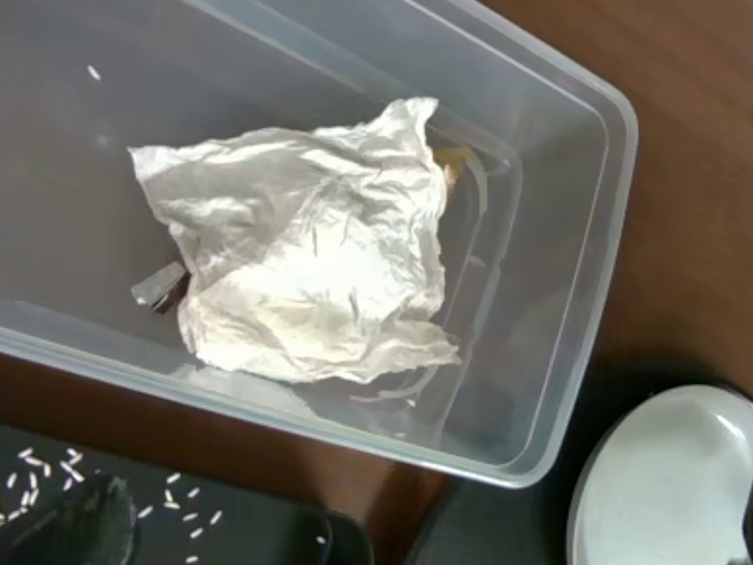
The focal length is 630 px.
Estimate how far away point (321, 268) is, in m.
0.29
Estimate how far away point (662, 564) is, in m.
0.41
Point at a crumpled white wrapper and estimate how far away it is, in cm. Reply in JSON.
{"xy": [309, 247], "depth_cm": 28.4}
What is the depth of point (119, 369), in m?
0.27
